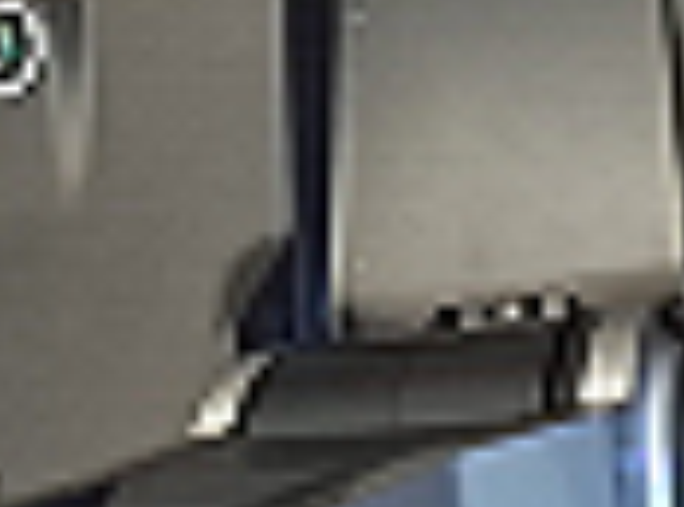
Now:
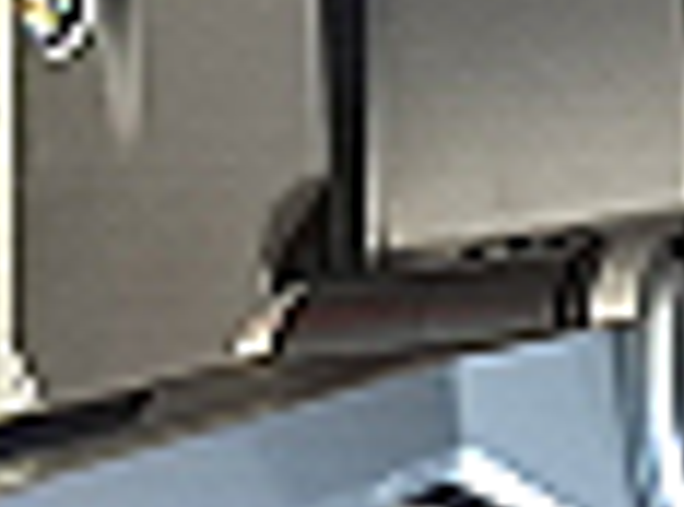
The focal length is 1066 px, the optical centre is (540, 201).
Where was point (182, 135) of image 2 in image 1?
[136, 185]
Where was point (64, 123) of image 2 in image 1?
[6, 171]
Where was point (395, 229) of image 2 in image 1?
[361, 288]
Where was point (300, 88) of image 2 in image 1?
[264, 139]
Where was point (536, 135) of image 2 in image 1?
[511, 193]
